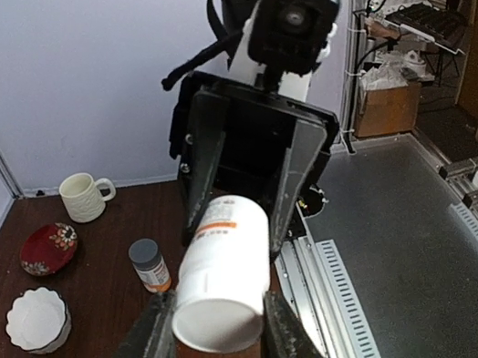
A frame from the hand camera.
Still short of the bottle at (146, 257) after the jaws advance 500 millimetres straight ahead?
no
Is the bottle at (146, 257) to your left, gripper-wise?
yes
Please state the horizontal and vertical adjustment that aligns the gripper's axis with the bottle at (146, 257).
left 114 millimetres; down 269 millimetres
